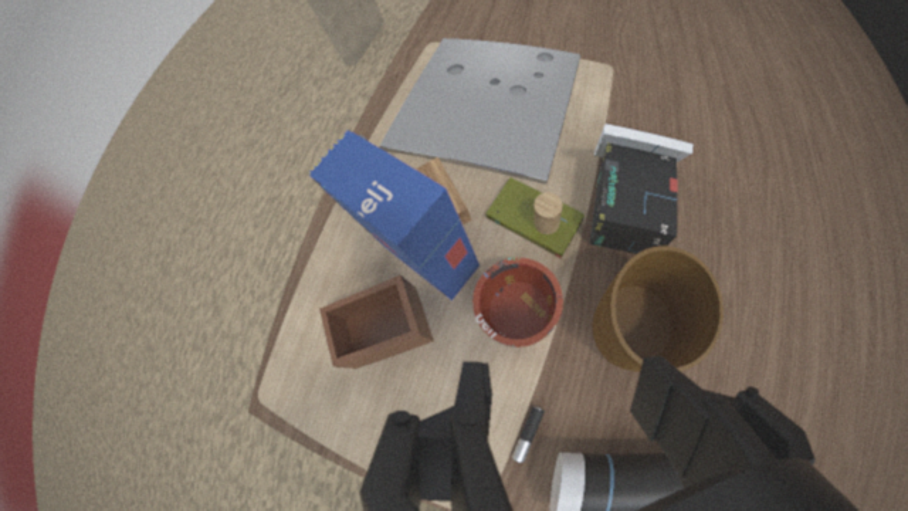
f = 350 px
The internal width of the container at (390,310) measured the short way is 4 cm.
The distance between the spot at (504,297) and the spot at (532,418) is 10 cm.
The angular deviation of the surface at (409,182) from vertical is 90 degrees.
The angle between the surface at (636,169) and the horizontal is 0 degrees.
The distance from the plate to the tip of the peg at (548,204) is 3 cm.
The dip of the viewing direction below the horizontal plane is 67 degrees.
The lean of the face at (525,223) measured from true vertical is 89 degrees.
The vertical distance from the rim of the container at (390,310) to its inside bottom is 3 cm.
